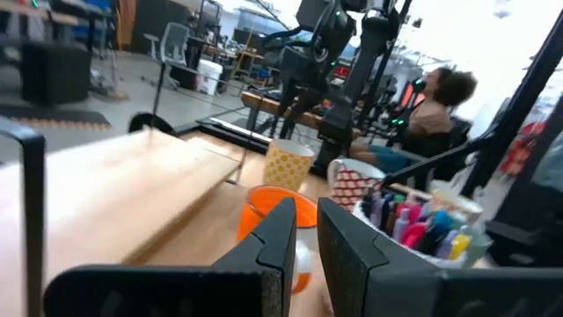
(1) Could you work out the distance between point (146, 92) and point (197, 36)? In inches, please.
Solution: About 45.5 inches apart.
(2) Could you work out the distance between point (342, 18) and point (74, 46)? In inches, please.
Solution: About 138.7 inches apart.
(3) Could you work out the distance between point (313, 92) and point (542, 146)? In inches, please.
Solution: About 84.6 inches apart.
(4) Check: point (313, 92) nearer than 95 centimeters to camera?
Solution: yes
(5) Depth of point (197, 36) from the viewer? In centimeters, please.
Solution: Its depth is about 438.6 centimeters.
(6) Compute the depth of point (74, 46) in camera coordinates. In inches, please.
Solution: Approximately 116.2 inches.
